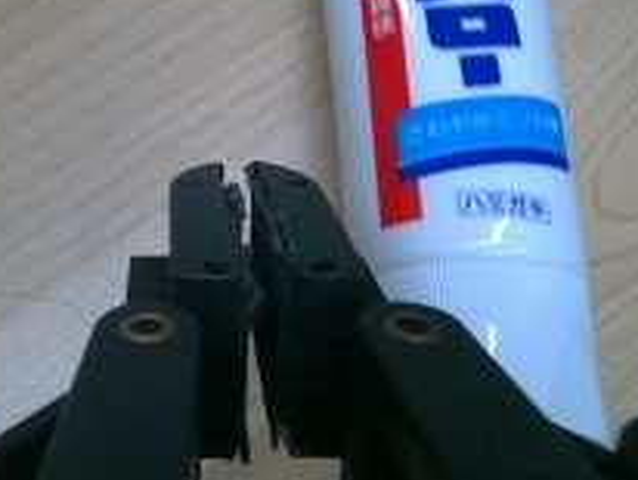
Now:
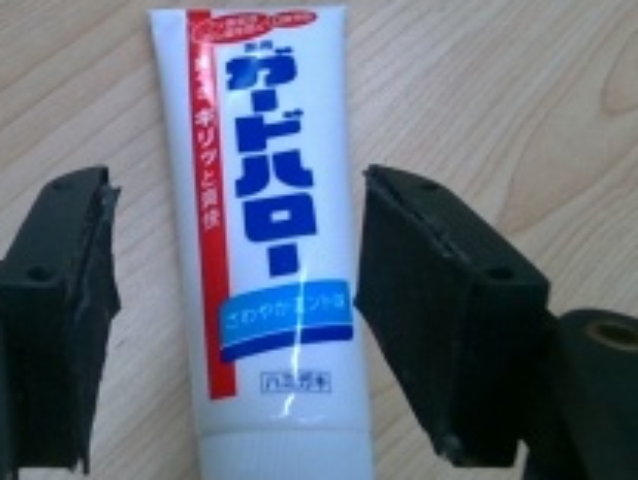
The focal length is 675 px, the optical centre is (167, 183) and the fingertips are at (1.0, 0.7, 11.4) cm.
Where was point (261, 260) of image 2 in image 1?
[451, 69]
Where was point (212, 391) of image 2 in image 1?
[385, 216]
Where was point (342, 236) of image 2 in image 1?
[549, 56]
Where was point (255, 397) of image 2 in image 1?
[450, 221]
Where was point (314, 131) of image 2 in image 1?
out of view
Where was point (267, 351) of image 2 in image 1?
[464, 168]
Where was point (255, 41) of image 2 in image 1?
out of view
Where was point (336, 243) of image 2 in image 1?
[544, 60]
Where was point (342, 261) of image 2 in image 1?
[552, 83]
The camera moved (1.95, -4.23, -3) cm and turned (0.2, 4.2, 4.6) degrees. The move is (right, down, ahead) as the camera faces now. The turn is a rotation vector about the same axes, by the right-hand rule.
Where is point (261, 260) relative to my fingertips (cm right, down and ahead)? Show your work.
Same point in image 1: (451, 69)
Lens distortion: small
Corrected for the turn = (451, 69) rotated by (-0.2, -4.2, -4.6) degrees = (385, 55)
Disparity in y = 55 - 260 = -205 px
Pixels from centre = 55 - 183 = -128 px
Depth = (focal length * move down - pixels from centre * move ahead) / disparity = (675 * (-4.23) - (-128) * (-3)) / (-205) = (-2855.25 - 384) / (-205) = -3239.25 / (-205) = 15.8 cm
Right of the camera = (x - centre x) * depth / focal length = (261 - 167) * 15.8 / 675 = 2.2 cm
Down from the camera = (y - centre y) * depth / focal length = (260 - 183) * 15.8 / 675 = 1.8 cm
Offset = (right, down, depth) - fingertips = (2.2, 1.8, 15.8) - (1.0, 0.7, 11.4) = (1.2, 1.1, 4.4) cm
Would closing now pinch that exact spot? no
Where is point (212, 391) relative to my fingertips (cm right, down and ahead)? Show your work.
Same point in image 1: (385, 216)
Lens distortion: small
Corrected for the turn = (385, 216) rotated by (-0.2, -4.2, -4.6) degrees = (334, 202)
Disparity in y = 202 - 391 = -189 px
Pixels from centre = 202 - 183 = 19 px
Depth = (focal length * move down - pixels from centre * move ahead) / disparity = (675 * (-4.23) - 19 * (-3)) / (-189) = (-2855.25 - (-57)) / (-189) = -2798.25 / (-189) = 14.8 cm
Right of the camera = (x - centre x) * depth / focal length = (212 - 167) * 14.8 / 675 = 1.0 cm
Down from the camera = (y - centre y) * depth / focal length = (391 - 183) * 14.8 / 675 = 4.6 cm
Offset = (right, down, depth) - fingertips = (1.0, 4.6, 14.8) - (1.0, 0.7, 11.4) = (0.0, 3.9, 3.4) cm
Would closing now pinch that exact spot? no
